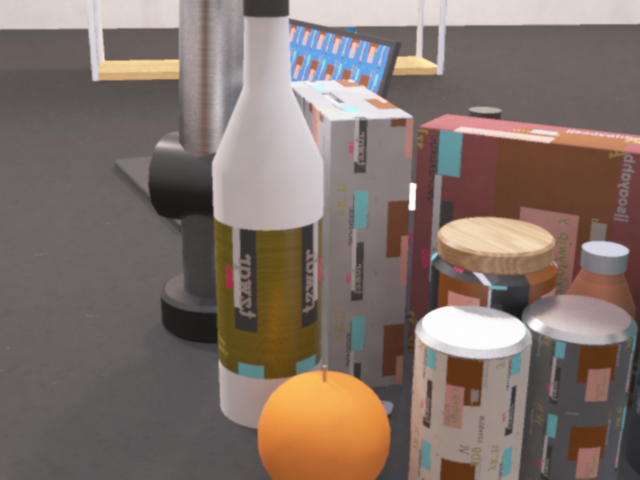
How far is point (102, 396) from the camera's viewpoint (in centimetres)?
66.6

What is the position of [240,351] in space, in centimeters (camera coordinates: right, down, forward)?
(-5.5, 7.8, 60.9)

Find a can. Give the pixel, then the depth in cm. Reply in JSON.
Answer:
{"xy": [576, 388], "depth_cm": 50.0}

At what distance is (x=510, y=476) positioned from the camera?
50.9cm

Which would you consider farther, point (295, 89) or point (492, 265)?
point (295, 89)

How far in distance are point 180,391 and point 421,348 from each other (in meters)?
0.250

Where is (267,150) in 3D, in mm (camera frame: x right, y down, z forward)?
(-34, -58, 564)

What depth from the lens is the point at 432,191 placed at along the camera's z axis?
68.4 cm

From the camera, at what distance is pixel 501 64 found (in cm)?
238.6

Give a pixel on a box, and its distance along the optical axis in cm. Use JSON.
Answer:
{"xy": [362, 226], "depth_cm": 63.4}

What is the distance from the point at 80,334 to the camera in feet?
2.520

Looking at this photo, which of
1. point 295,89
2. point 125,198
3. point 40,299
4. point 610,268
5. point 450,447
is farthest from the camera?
point 125,198

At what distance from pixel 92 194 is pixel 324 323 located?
2.000 ft

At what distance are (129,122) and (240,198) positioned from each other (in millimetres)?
1110

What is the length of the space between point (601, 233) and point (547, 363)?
0.161m

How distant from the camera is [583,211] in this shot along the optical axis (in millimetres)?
629

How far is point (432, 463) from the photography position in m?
0.505

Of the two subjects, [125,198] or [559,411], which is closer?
[559,411]

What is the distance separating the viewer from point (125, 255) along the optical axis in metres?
0.956
